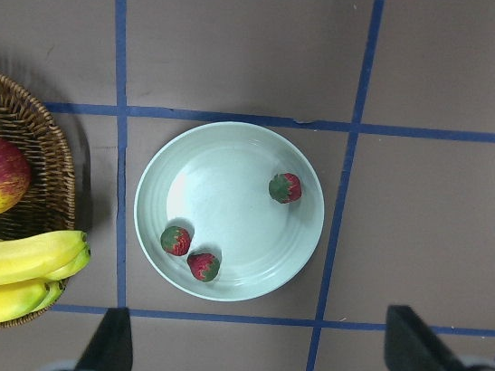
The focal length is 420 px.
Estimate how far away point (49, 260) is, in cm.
37.9
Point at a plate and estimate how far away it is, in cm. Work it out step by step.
Pixel: (203, 185)
Edge pixels: (134, 211), (323, 211)
Size in pixels = 323 - 134 = 189 px
Real size ≈ 19.8 cm
Depth = focal length × real size / size in pixels = 420 × 19.8 / 189 = 44.0 cm
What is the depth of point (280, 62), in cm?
41.4
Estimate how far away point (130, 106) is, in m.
0.427
